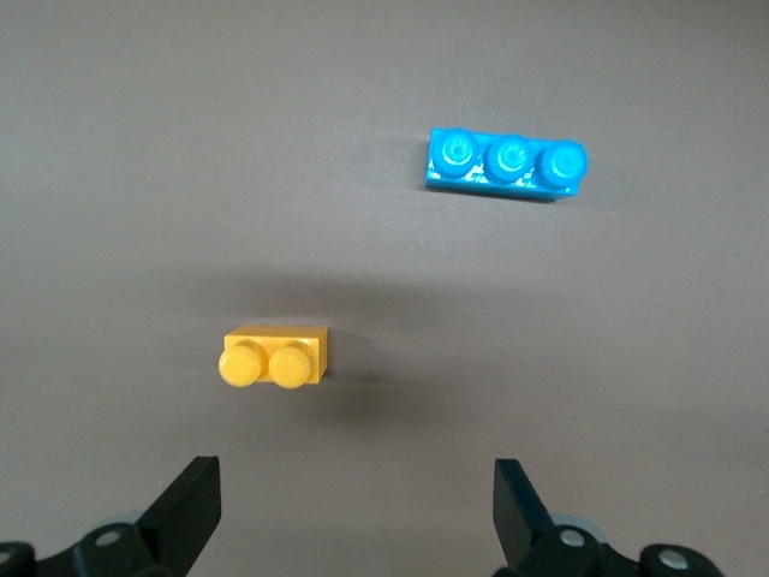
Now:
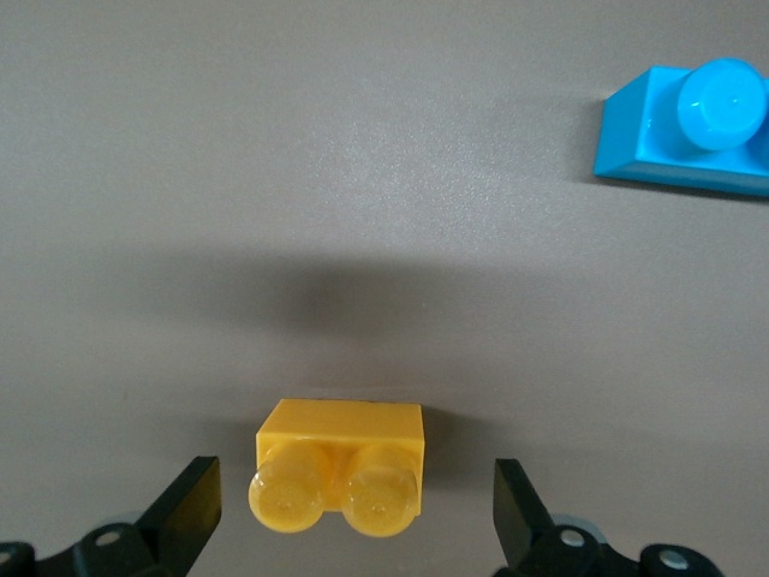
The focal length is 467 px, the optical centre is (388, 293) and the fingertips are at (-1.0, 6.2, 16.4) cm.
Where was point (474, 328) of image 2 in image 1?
[357, 280]
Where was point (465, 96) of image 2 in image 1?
[345, 141]
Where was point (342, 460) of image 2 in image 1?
[274, 350]
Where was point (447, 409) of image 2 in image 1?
[343, 330]
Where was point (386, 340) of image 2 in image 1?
[305, 288]
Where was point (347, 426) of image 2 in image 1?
[279, 334]
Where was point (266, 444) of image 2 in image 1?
[230, 340]
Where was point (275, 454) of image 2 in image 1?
[235, 345]
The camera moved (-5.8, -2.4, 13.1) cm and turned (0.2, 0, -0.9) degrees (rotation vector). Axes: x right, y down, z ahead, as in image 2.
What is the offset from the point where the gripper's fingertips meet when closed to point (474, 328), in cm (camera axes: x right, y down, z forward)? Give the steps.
In image 1: (357, 280)
Lens distortion: small
Without the rotation = (357, 280) rotated by (-0.2, 0, 0.9) degrees = (357, 281)
Shift in x = 357 − 474 = -117 px
Pixels from centre = 357 − 388 = -31 px
Depth = (focal length × move right − pixels from centre × move ahead) ÷ shift = (467 × (-5.8) − (-31) × 13.1) ÷ (-117) = (-2708.6 − (-406.1)) ÷ (-117) = -2302.5 ÷ (-117) = 19.7 cm
Right of the camera = (x − centre x) × depth ÷ focal length = (474 − 388) × 19.7 ÷ 467 = 3.6 cm
Down from the camera = (y − centre y) × depth ÷ focal length = (328 − 293) × 19.7 ÷ 467 = 1.5 cm
Offset = (right, down, depth) − fingertips = (3.6, 1.5, 19.7) − (-1.0, 6.2, 16.4) = (4.6, -4.7, 3.3) cm
Between the fingers? no
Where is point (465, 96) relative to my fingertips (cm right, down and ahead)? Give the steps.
In image 1: (345, 141)
Lens distortion: small
Without the rotation = (345, 141) rotated by (-0.2, 0, 0.9) degrees = (347, 142)
Shift in x = 347 − 465 = -118 px
Pixels from centre = 347 − 388 = -41 px
Depth = (focal length × move right − pixels from centre × move ahead) ÷ shift = (467 × (-5.8) − (-41) × 13.1) ÷ (-118) = (-2708.6 − (-537.1)) ÷ (-118) = -2171.5 ÷ (-118) = 18.4 cm
Right of the camera = (x − centre x) × depth ÷ focal length = (465 − 388) × 18.4 ÷ 467 = 3.0 cm
Down from the camera = (y − centre y) × depth ÷ focal length = (96 − 293) × 18.4 ÷ 467 = -7.8 cm
Offset = (right, down, depth) − fingertips = (3.0, -7.8, 18.4) − (-1.0, 6.2, 16.4) = (4.0, -14.0, 2.0) cm
Between the fingers? no
